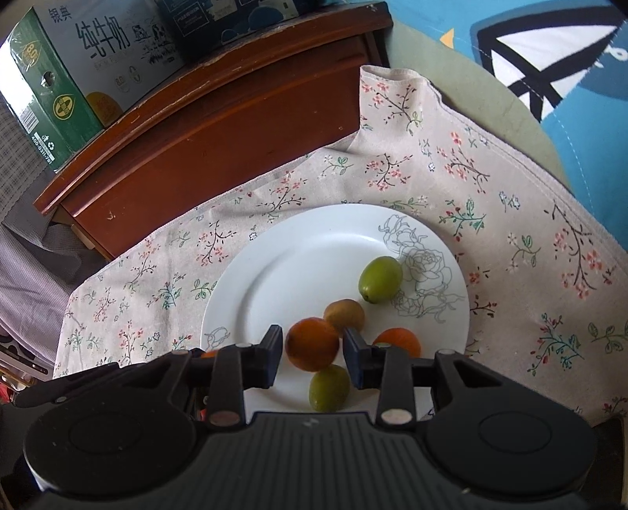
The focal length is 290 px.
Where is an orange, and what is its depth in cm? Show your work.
Position in the image: (313, 344)
Edges: (301, 369), (322, 319)
Apparent size = √((322 - 301)² + (369 - 319)²) = 54 px
Actual size ≈ 2.7 cm
Distance from the camera = focal length · actual size / apparent size = 290 · 2.7 / 54 = 14.5 cm
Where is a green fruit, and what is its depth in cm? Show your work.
Position in the image: (380, 280)
Edges: (363, 298), (399, 262)
Apparent size = √((399 - 363)² + (298 - 262)²) = 51 px
Actual size ≈ 3.4 cm
Distance from the camera = focal length · actual size / apparent size = 290 · 3.4 / 51 = 19.3 cm
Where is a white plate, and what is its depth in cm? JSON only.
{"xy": [308, 263], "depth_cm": 24.9}
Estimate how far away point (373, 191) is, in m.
0.280
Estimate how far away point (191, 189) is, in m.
0.334
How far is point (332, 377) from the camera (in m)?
0.165
